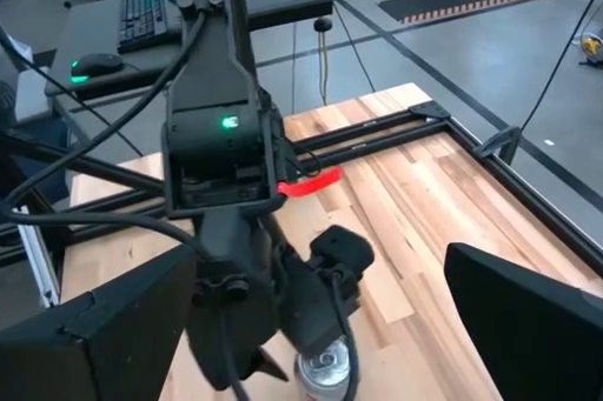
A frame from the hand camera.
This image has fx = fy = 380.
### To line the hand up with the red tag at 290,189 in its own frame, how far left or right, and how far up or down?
left: 0.010 m; down: 0.039 m

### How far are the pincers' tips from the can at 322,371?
0.284 m

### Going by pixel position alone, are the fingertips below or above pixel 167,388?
above

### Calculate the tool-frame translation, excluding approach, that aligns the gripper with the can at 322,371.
right: 0.020 m; down: 0.223 m

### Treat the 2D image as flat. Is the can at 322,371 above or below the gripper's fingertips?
below

